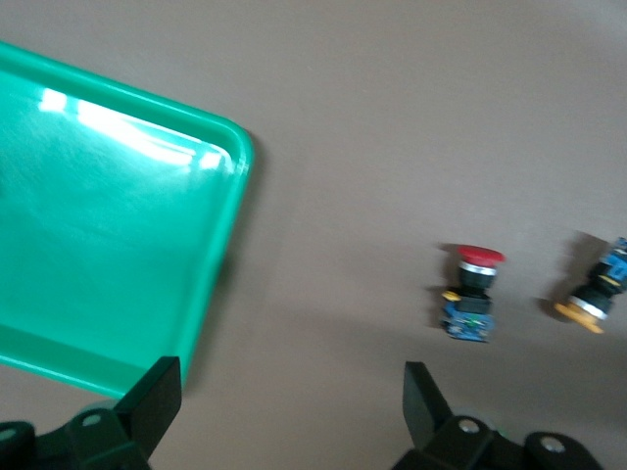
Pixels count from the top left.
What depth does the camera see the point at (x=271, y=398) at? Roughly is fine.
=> 0.35 m
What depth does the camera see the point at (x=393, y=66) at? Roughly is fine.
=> 0.32 m
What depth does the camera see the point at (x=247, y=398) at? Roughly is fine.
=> 0.35 m
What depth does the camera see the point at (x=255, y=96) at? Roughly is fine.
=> 0.32 m
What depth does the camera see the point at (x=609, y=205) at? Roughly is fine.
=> 0.34 m
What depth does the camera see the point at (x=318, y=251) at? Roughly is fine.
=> 0.34 m
